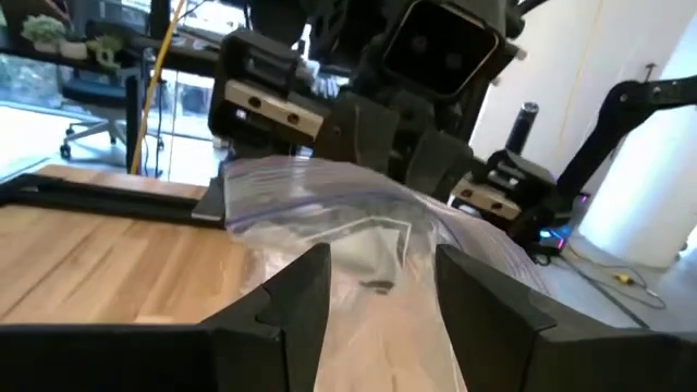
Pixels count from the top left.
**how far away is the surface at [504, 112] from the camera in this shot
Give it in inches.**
About 116.6 inches.

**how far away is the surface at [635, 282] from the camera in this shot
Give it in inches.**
About 100.5 inches.

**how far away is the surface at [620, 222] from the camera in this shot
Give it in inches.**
About 117.4 inches.

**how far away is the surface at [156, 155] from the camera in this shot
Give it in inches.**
About 105.9 inches.

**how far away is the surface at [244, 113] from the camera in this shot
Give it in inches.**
About 6.8 inches.

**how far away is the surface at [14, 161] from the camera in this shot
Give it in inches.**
About 83.8 inches.

